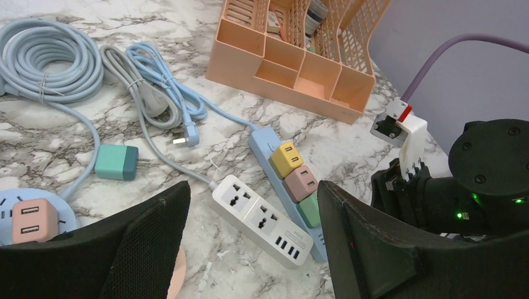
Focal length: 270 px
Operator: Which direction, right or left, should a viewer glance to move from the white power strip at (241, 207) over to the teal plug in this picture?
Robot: Left
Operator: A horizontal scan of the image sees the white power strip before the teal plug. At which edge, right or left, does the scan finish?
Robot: Left
